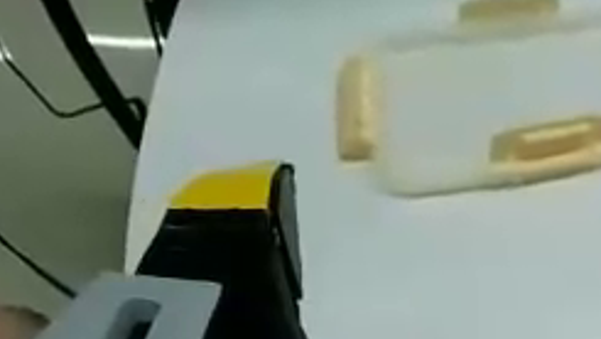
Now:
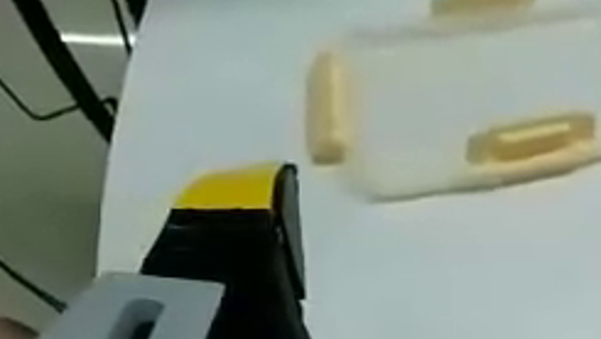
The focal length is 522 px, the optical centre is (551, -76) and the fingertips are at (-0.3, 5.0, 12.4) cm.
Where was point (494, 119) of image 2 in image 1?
[516, 120]
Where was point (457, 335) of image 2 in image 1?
[473, 327]
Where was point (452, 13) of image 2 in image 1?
[477, 20]
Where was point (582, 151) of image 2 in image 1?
[600, 152]
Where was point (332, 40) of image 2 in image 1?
[361, 45]
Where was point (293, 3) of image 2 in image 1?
[323, 9]
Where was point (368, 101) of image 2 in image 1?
[394, 102]
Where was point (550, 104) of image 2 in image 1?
[571, 107]
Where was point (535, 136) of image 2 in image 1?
[556, 137]
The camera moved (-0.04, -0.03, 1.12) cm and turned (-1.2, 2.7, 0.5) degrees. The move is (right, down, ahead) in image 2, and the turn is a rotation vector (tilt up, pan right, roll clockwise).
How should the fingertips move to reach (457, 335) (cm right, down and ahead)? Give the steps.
Match in image 1: (473, 327)
Lens distortion: too large to triangulate
Depth by eye: about 16.1 cm
Right of the camera: about -3.8 cm
Down from the camera: about 16.7 cm
Offset = (right, down, depth) - fingertips = (-3.8, 16.7, 16.1) - (-0.3, 5.0, 12.4) = (-3.5, 11.7, 3.7) cm
Would the fingertips close on that exact spot? no
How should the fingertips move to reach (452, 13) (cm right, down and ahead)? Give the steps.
Match in image 1: (477, 20)
Lens distortion: small
Corrected for the turn = (477, 20) rotated by (1.2, -2.7, -0.5) degrees = (453, 10)
Disparity in y = 10 - 13 = -3 px, too small to triangulate
Depth by eye: about 29.7 cm
Right of the camera: about -5.7 cm
Down from the camera: about 5.2 cm
Offset = (right, down, depth) - fingertips = (-5.7, 5.2, 29.7) - (-0.3, 5.0, 12.4) = (-5.4, 0.2, 17.3) cm
Would the fingertips close on that exact spot? no
